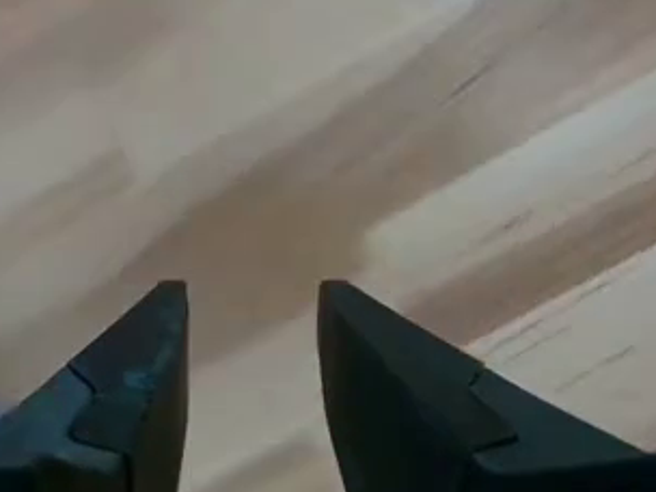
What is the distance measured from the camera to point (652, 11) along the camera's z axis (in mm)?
214

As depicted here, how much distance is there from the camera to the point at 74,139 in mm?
195

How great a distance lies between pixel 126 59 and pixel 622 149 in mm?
146

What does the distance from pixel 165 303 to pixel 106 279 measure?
4.53 inches

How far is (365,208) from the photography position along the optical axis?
0.686ft

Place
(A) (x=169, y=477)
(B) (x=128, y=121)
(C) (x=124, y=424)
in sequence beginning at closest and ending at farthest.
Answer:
(C) (x=124, y=424) < (A) (x=169, y=477) < (B) (x=128, y=121)

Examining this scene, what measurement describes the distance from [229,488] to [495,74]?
0.145 meters

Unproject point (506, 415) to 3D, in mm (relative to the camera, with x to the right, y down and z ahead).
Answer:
(16, 15, 70)

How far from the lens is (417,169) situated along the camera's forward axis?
21.0 centimetres

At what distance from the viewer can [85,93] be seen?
193 mm

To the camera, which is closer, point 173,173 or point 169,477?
point 169,477

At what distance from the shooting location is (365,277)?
212 mm

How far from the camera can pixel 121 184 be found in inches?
7.80

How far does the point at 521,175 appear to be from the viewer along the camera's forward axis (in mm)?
214

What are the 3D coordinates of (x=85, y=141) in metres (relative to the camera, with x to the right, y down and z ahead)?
(-0.071, -0.031, 0.195)

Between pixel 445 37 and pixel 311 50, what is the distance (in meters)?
0.038

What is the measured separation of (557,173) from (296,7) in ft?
0.293

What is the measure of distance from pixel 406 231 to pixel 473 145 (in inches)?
1.23

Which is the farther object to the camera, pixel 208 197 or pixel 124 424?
pixel 208 197

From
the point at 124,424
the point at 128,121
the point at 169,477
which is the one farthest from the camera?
the point at 128,121

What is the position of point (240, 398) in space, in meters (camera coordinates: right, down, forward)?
(-0.026, 0.045, 0.211)

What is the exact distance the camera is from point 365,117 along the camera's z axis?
20.6 centimetres

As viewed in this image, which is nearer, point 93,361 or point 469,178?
point 93,361
